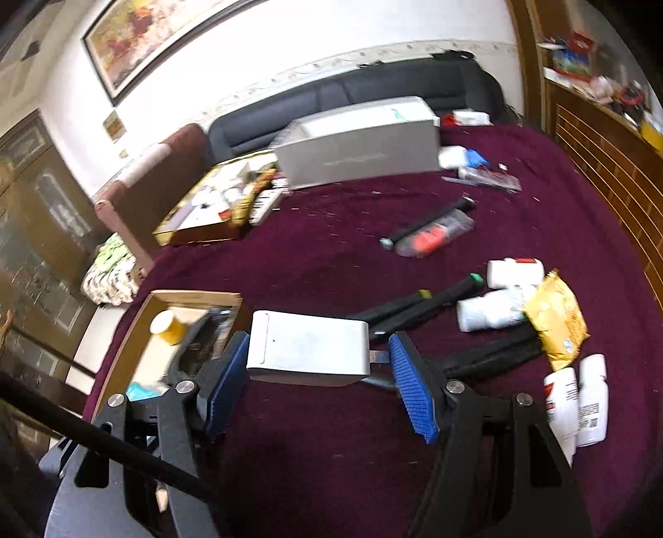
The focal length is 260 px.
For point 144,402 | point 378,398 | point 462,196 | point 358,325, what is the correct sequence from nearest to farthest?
point 144,402 < point 358,325 < point 378,398 < point 462,196

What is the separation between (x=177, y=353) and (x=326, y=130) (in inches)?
20.55

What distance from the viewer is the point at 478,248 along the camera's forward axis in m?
0.26

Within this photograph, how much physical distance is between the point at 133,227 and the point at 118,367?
1.13 m

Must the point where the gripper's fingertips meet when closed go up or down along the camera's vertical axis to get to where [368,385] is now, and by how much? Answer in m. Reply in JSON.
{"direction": "down", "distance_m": 0.064}

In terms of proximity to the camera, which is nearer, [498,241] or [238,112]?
[498,241]

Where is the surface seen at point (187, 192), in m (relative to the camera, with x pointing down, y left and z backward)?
(-0.514, 0.848, -1.435)

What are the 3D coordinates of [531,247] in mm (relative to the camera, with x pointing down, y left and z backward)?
(-30, -258, -228)

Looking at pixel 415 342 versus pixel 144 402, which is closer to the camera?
pixel 144 402

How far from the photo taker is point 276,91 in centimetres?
132.4

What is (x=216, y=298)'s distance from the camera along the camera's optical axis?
11.76 inches

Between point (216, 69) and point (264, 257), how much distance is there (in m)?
1.68

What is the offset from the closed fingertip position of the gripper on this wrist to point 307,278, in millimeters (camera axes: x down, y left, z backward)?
(-28, 15, -187)

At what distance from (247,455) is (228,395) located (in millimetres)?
174

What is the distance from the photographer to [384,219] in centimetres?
34.1

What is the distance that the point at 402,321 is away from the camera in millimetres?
225

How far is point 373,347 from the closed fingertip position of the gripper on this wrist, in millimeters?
118

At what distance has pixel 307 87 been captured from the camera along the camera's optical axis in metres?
1.17

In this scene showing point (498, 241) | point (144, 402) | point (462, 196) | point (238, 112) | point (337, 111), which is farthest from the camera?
point (238, 112)

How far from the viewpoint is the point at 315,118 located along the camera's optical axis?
1.668 ft

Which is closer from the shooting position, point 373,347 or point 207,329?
point 373,347

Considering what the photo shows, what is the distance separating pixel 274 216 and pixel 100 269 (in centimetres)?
224.2

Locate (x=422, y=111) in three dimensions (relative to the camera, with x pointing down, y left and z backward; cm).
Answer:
(-31.0, -20.0, -39.1)

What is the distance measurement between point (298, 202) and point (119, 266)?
1820mm

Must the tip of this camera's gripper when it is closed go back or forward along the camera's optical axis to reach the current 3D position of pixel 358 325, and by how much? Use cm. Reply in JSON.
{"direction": "back", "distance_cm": 2.0}

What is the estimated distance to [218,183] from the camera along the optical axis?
0.55m

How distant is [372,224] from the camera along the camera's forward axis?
1.124 feet
